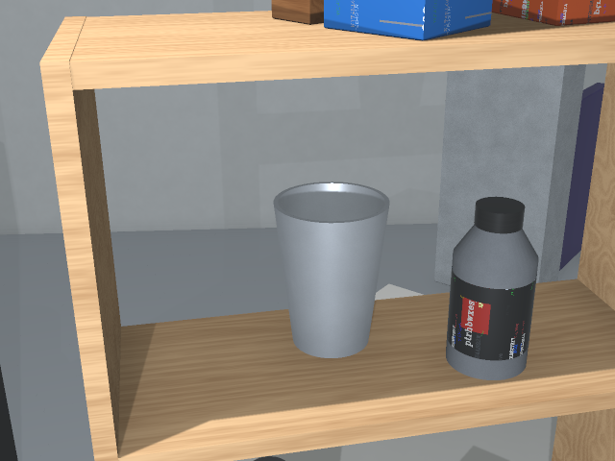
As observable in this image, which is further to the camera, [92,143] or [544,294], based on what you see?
[544,294]

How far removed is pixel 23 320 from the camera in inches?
107.42

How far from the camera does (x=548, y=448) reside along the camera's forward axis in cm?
80.8

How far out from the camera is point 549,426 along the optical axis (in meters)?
0.840

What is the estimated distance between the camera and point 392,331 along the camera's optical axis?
56.7cm

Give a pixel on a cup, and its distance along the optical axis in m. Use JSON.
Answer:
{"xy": [331, 263], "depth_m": 0.498}

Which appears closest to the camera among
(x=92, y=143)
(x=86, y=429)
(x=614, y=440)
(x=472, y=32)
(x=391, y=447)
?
(x=472, y=32)

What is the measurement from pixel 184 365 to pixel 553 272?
98.08 inches

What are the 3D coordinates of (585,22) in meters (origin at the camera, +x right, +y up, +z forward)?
(0.158, 0.118, 0.449)

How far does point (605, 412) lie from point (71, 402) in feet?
6.331

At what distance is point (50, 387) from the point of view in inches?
92.58

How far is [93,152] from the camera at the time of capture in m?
0.455

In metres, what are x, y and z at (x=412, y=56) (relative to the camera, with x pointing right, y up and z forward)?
(0.051, 0.085, 0.386)

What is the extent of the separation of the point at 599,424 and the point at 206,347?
322 millimetres

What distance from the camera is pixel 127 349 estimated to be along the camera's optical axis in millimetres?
547

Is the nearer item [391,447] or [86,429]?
[391,447]

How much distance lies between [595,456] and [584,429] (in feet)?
0.075

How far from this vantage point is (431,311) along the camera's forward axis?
594 millimetres

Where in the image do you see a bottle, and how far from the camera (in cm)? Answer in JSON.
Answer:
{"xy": [492, 293], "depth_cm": 48.5}
